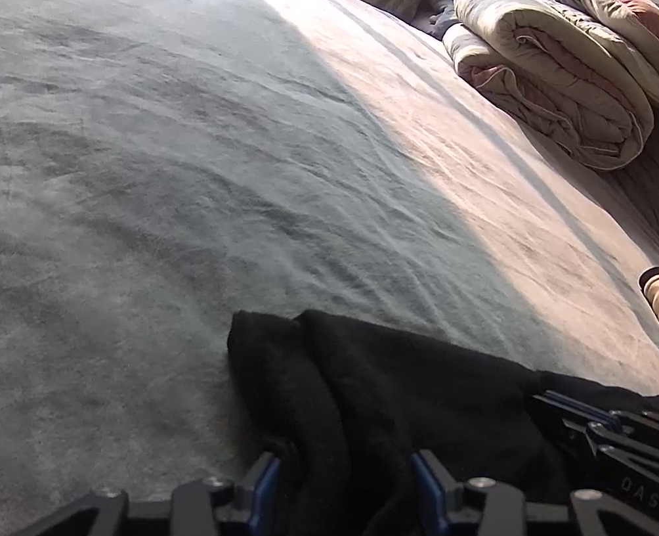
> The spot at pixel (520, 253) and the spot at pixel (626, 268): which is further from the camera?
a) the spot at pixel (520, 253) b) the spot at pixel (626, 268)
b) the spot at pixel (626, 268)
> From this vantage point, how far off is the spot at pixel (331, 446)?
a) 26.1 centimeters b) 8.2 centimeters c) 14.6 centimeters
c) 14.6 centimeters
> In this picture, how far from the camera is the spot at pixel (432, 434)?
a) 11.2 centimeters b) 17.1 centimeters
b) 17.1 centimeters
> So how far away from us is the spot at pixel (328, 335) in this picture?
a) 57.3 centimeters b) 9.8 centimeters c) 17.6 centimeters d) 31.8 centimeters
c) 17.6 centimeters
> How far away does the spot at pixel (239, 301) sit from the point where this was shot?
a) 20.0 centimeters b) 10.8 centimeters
a) 20.0 centimeters
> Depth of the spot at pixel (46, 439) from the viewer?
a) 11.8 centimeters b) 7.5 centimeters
a) 11.8 centimeters
